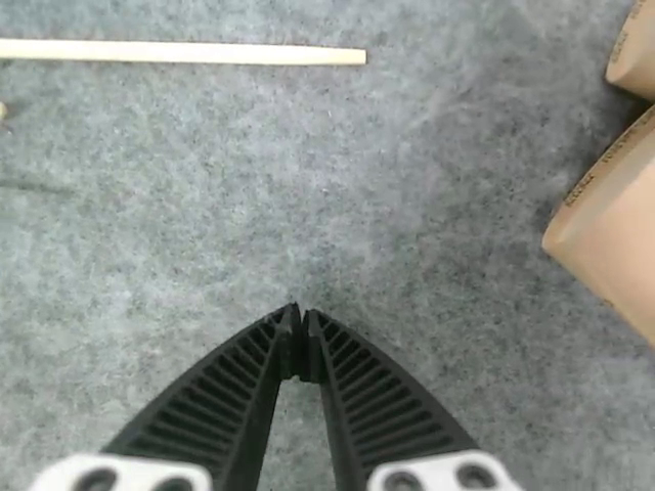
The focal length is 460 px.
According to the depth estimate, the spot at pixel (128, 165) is 142 mm from the camera.
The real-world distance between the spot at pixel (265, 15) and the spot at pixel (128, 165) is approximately 64 mm.
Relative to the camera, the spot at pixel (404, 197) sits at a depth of 143 mm.
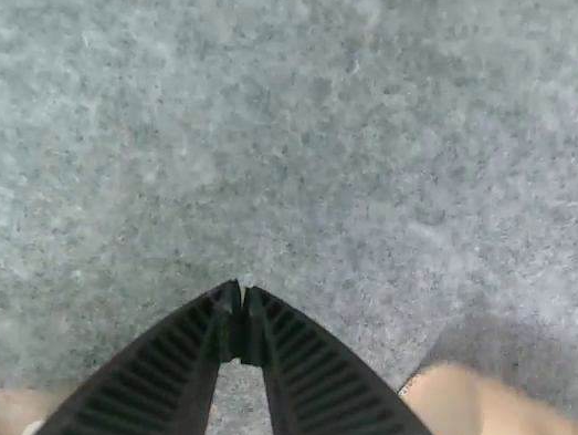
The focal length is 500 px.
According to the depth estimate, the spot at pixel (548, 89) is 171 mm from the camera.
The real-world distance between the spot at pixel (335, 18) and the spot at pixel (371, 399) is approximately 112 mm.
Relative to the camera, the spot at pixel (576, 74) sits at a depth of 172 mm.
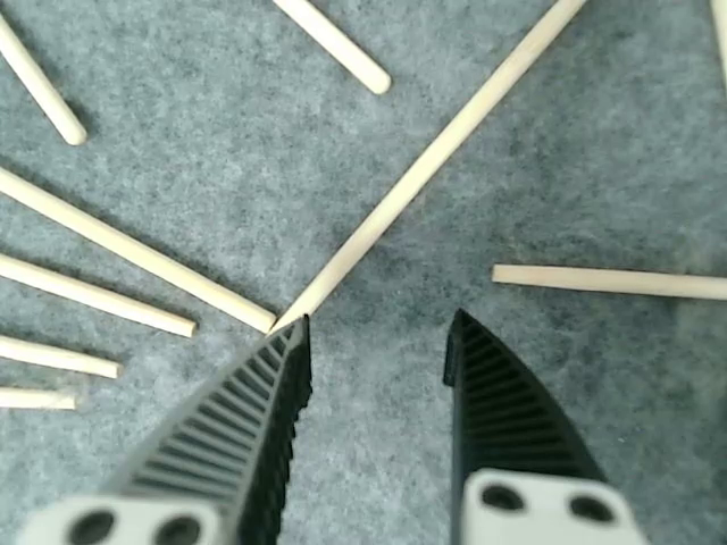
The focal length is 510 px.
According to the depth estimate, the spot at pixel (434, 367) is 143 mm from the camera.
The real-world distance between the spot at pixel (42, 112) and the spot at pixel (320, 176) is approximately 78 mm.
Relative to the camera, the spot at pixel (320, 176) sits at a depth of 138 mm.
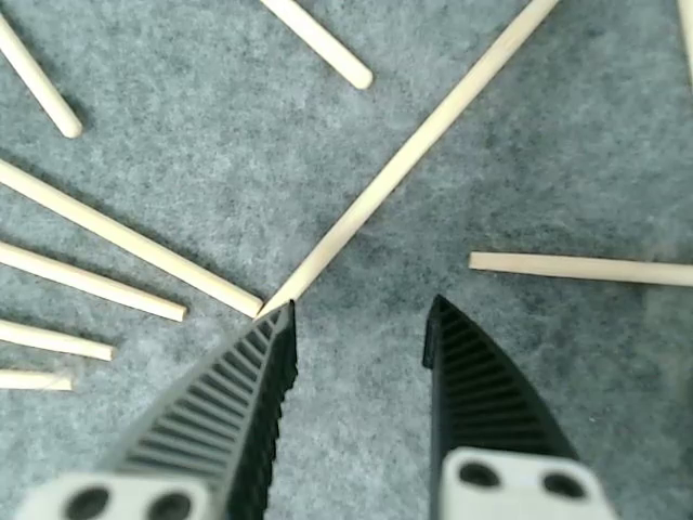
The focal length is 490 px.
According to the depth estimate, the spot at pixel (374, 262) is 140 mm from the camera.
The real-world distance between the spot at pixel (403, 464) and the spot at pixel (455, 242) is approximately 68 mm.
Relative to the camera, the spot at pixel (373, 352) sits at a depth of 143 mm.
